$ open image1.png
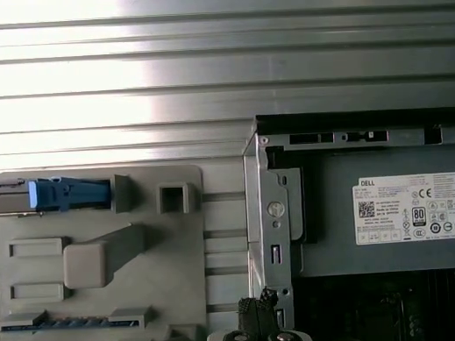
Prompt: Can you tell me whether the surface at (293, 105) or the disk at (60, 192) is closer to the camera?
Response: the disk at (60, 192)

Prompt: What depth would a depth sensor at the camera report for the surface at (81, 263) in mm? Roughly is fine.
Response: about 229 mm

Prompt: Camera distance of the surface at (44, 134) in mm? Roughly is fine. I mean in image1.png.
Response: about 380 mm

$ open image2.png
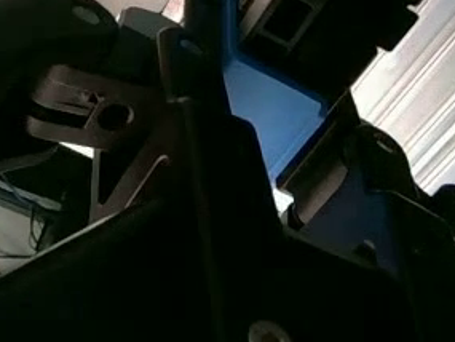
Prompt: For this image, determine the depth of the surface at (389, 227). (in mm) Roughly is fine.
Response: about 100 mm

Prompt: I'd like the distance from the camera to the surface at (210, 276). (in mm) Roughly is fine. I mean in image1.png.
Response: about 370 mm

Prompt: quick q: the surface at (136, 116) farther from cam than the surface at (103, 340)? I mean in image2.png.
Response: yes

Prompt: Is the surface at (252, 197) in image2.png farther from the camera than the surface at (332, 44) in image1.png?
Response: no

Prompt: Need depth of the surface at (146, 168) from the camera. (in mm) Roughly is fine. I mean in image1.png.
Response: about 374 mm

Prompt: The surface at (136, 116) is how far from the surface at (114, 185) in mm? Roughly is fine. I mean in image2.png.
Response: about 13 mm

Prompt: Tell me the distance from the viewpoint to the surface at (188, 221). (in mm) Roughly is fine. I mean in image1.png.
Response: about 369 mm

